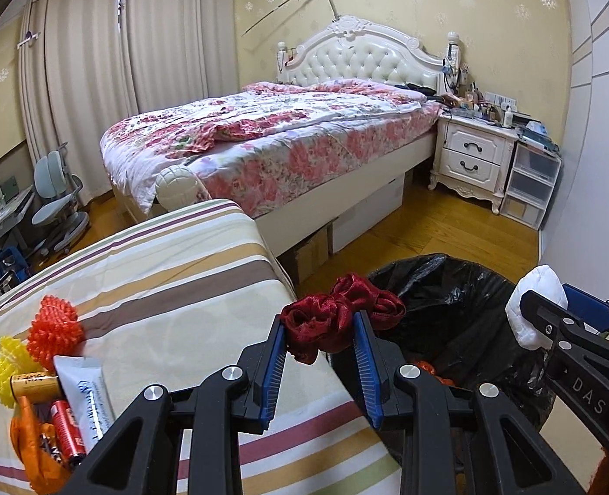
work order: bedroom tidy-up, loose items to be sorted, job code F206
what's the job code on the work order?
the job code is F206.
Okay, the black-lined trash bin located at <456, 294> versus the floral cover located at <273, 138>: which one's closer to the camera?
That would be the black-lined trash bin.
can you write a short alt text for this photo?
robot grippers holding items over a lined bin beside a striped surface in a bedroom.
Given the striped table located at <164, 294> and the white nightstand located at <473, 155>, return the one closer to the camera.
The striped table, it seems.
between the dark red fabric scrunchie located at <338, 314> and the spot at <228, 166> which is further from camera
I think the spot at <228, 166>.
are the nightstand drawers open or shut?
they're shut
What depth does the camera see the spot at <449, 310> at? Roughly is fine.
Maybe 30 centimeters.
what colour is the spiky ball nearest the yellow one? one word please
red
